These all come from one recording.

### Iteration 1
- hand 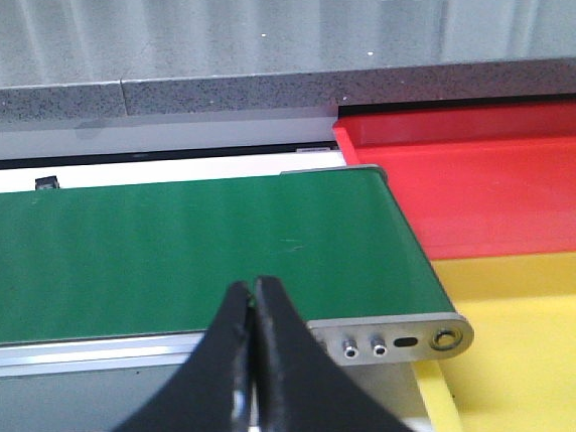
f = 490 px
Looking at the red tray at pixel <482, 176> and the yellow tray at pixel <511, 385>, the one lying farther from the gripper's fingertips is the red tray.

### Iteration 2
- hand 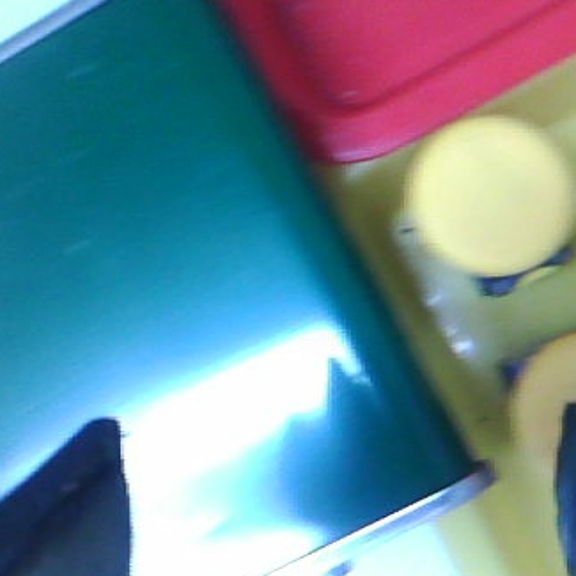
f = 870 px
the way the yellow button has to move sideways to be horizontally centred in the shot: left.
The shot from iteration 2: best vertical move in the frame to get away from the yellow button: down
